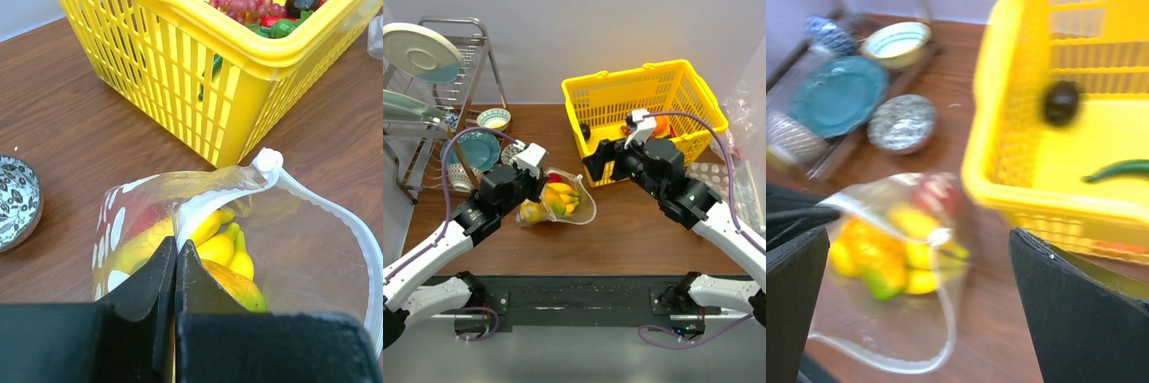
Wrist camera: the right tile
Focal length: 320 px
Operator: gripper to the green vegetable located at x=1128, y=169: go left or go right?
Robot: right
Operator: Along the gripper's axis, how far is the green vegetable located at x=1128, y=169 ahead of the jaws, in m? Roughly is fine. Leave out the unit.
Robot: 0.21
